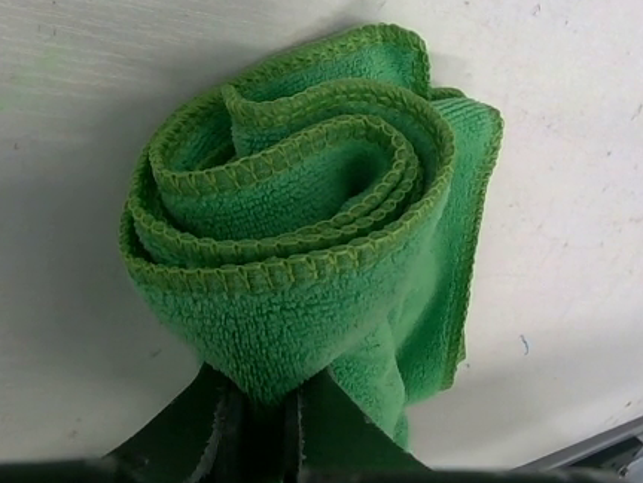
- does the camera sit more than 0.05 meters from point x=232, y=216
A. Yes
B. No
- A
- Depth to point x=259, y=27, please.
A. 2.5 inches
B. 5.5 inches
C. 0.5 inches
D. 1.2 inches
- B
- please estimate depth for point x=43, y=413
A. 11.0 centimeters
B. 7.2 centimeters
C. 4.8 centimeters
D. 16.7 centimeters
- D
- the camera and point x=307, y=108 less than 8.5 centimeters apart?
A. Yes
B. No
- B
